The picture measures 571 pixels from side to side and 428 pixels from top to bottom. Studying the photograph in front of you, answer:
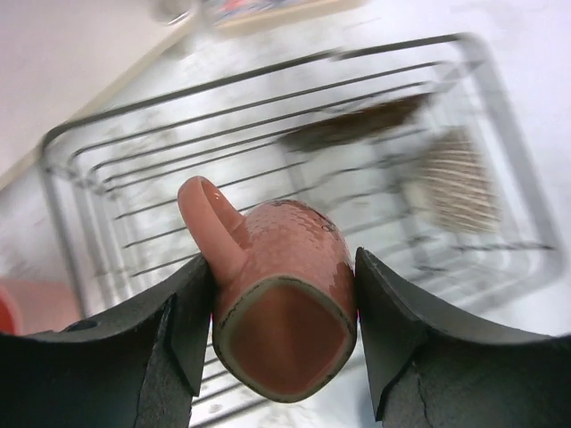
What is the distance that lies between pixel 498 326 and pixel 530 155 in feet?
1.631

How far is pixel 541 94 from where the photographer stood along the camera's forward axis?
1.592 feet

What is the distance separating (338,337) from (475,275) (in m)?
0.381

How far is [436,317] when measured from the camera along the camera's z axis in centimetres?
7.9

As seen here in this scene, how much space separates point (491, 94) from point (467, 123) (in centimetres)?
6.1

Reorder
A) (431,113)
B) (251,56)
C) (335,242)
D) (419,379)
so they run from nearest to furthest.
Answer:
(419,379)
(335,242)
(251,56)
(431,113)

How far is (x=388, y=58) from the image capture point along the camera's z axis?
17.83 inches

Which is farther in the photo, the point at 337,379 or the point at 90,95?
the point at 337,379

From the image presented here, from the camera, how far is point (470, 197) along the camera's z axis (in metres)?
0.311

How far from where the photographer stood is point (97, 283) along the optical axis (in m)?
0.358

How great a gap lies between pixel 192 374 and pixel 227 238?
0.153 ft

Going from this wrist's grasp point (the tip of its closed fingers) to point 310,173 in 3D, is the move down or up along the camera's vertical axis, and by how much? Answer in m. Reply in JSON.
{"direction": "up", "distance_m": 0.068}

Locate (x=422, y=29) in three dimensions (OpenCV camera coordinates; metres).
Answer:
(0.178, -0.251, 0.468)

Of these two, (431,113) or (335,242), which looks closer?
(335,242)

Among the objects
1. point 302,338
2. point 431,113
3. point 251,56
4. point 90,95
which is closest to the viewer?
point 302,338

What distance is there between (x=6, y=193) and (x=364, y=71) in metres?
0.428

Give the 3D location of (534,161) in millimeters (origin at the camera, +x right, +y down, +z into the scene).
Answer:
(330, -72, 467)

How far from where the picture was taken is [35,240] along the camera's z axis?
0.354m

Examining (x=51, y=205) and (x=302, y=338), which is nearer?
(x=302, y=338)

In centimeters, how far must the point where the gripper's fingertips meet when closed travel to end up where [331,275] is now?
3.4

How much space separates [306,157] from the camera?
0.414 meters

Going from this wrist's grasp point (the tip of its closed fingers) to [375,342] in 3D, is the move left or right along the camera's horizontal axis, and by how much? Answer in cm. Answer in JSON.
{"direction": "right", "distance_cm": 3.0}

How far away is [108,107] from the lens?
38.4cm

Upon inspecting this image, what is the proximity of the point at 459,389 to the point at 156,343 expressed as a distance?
65 millimetres

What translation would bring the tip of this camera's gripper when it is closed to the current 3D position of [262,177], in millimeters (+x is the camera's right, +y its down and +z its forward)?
(-30, -62, 253)

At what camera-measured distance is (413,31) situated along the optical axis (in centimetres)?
46.6

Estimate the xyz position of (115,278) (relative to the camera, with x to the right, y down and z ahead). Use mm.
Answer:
(-182, 66, 362)
